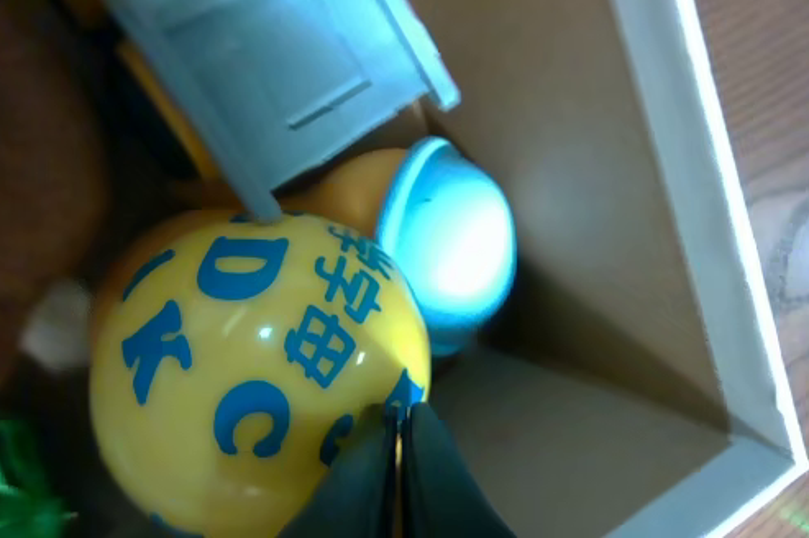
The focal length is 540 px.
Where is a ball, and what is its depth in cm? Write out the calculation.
Pixel: (260, 332)
Edges: (113, 475), (370, 241)
Size in pixels = √((370 − 113)² + (475 − 241)²) = 348 px
Actual size ≈ 6.2 cm
Distance = focal length × actual size ÷ size in pixels = 540 × 6.2 ÷ 348 = 9.6 cm
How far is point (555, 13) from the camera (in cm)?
9.9
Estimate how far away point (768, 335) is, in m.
0.09
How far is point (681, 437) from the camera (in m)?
0.11
